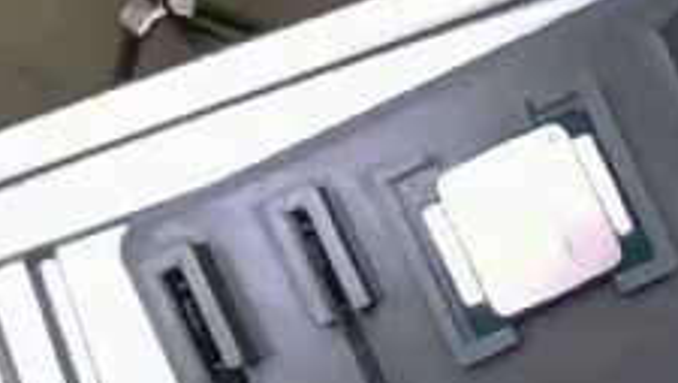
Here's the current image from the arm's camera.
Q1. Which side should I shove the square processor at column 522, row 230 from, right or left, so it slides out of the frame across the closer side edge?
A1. left

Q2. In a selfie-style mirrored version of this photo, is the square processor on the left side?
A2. yes

